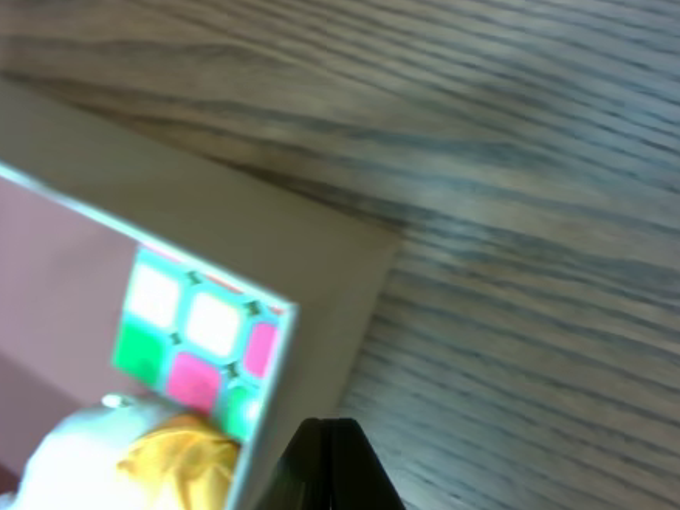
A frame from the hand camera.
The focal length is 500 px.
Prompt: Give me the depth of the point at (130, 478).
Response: Roughly 12.4 centimetres from the viewpoint.

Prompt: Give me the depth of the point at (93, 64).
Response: Roughly 19.6 centimetres from the viewpoint.

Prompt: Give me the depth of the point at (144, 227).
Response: Roughly 10.2 centimetres from the viewpoint.

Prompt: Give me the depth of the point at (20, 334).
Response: Roughly 23.2 centimetres from the viewpoint.

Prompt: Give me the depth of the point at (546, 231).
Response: Roughly 15.5 centimetres from the viewpoint.

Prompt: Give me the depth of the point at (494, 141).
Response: Roughly 15.5 centimetres from the viewpoint.

